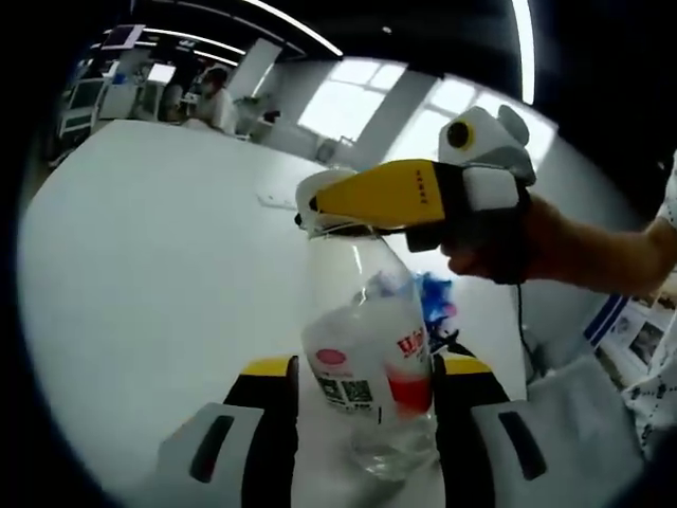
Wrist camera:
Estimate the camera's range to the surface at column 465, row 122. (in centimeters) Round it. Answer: 13 cm or so.
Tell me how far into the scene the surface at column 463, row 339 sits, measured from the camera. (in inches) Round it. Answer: Looks like 14 in.
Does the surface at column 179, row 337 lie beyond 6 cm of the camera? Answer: Yep.
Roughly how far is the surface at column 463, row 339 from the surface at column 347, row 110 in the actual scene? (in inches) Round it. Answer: 151 in
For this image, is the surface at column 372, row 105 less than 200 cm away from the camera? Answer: Nope.
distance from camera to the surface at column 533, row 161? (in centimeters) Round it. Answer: Looks like 179 cm.
